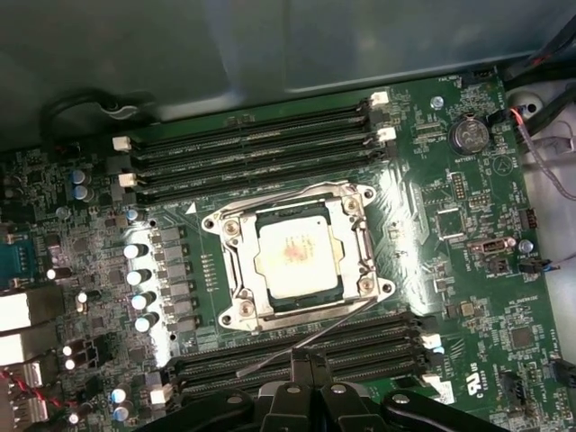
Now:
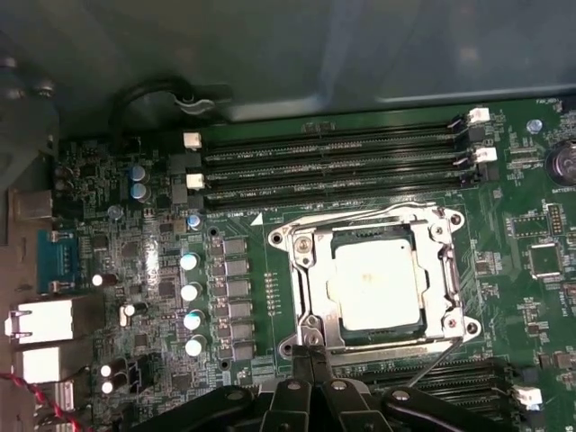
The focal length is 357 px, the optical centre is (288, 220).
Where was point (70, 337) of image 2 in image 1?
[29, 324]
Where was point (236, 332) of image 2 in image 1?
[178, 308]
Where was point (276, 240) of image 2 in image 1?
[209, 225]
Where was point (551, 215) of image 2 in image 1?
[454, 183]
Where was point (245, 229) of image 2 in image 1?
[181, 218]
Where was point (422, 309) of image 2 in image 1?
[339, 275]
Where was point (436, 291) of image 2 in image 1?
[351, 258]
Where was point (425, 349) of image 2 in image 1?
[346, 310]
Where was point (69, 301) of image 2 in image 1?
[24, 295]
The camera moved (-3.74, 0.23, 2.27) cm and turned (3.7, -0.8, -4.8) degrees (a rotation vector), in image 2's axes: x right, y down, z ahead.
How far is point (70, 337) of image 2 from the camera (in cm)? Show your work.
Match in image 1: (29, 324)
Lens distortion: small
Corrected for the turn = (29, 324) rotated by (-3.7, 0.8, 4.8) degrees = (23, 326)
Shift in x = 23 − 70 = -47 px
Pixels from centre = 23 − 288 = -265 px
Depth = (focal length × move right − pixels from centre × move ahead) ÷ shift = (357 × (-3.74) − (-265) × 2.27) ÷ (-47) = (-1335.18 − (-601.55)) ÷ (-47) = -733.63 ÷ (-47) = 15.6 cm
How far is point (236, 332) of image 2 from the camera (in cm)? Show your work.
Match in image 1: (178, 308)
Lens distortion: small
Corrected for the turn = (178, 308) rotated by (-3.7, 0.8, 4.8) degrees = (174, 323)
Shift in x = 174 − 236 = -62 px
Pixels from centre = 174 − 288 = -114 px
Depth = (focal length × move right − pixels from centre × move ahead) ÷ shift = (357 × (-3.74) − (-114) × 2.27) ÷ (-62) = (-1335.18 − (-258.78)) ÷ (-62) = -1076.4 ÷ (-62) = 17.4 cm
